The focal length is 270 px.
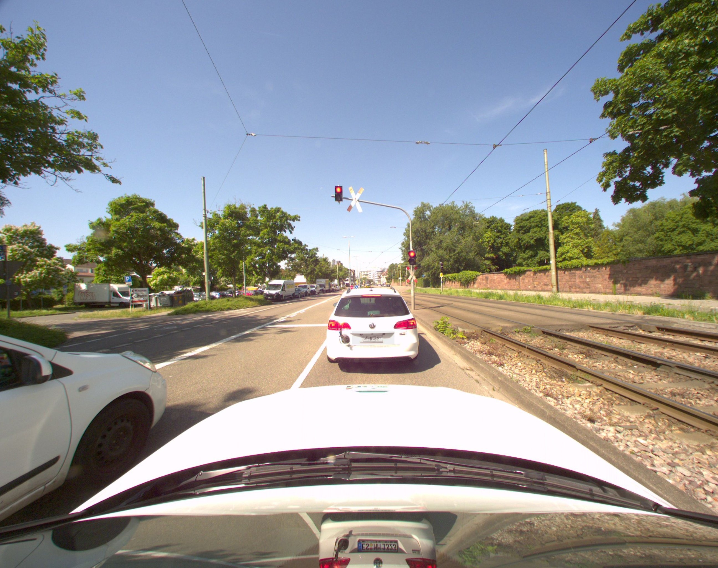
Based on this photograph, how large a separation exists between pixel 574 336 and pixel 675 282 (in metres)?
11.3

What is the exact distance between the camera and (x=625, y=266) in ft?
49.8

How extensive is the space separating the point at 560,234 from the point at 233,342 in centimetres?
8907

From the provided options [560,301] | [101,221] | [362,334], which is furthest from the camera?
[101,221]

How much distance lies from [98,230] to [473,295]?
97.0ft

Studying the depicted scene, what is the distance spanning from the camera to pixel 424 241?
183ft

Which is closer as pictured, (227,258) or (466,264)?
(227,258)

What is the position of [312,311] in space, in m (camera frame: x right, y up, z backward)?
(-3.04, -1.70, -15.88)

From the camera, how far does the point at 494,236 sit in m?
73.2

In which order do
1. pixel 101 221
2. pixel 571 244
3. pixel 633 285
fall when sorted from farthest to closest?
pixel 571 244 > pixel 101 221 > pixel 633 285

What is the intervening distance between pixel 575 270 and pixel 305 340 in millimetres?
20102

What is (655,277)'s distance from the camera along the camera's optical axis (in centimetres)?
1361

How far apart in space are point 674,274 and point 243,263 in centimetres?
3334

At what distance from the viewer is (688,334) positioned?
6.54m

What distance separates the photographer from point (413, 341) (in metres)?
4.55

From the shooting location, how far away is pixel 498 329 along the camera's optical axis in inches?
309

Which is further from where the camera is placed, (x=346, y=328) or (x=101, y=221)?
(x=101, y=221)

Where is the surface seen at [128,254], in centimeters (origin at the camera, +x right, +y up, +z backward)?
(-1901, 221, -2172)

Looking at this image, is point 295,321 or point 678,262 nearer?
point 295,321

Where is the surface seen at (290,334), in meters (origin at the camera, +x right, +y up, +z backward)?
(-2.31, -1.60, -8.46)

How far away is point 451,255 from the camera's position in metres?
49.9

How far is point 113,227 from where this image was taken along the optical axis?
1992cm

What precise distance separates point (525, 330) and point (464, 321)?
6.38 feet
